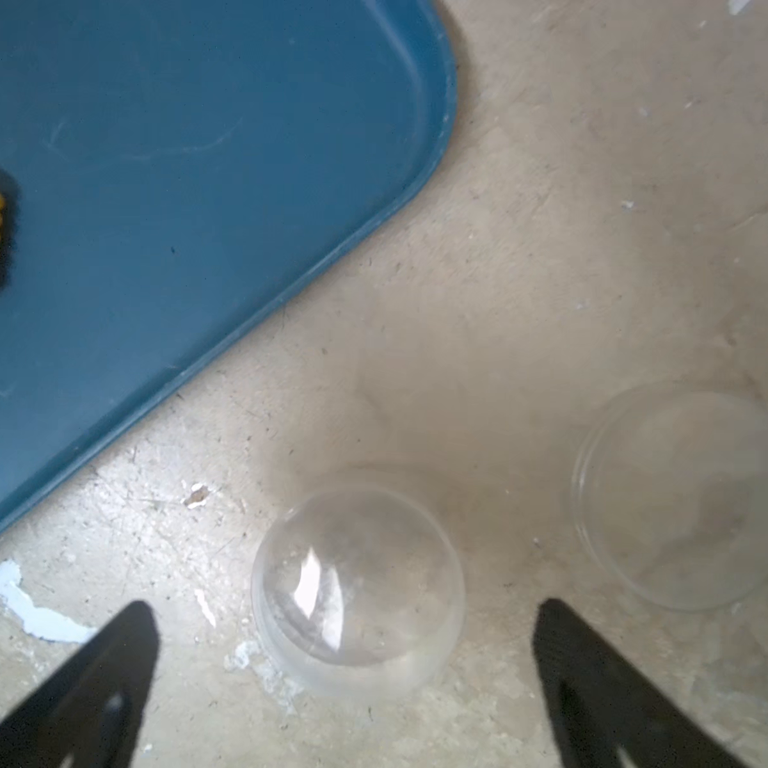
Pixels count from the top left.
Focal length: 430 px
The approach-axis offset between the TCP and the tray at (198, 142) is 8.4 centimetres.
The side offset from the fingertips to the tray works out to 4.5 centimetres to the left.
Relative to where the jaws point in the wrist view, the tray is 9.0 centimetres up.
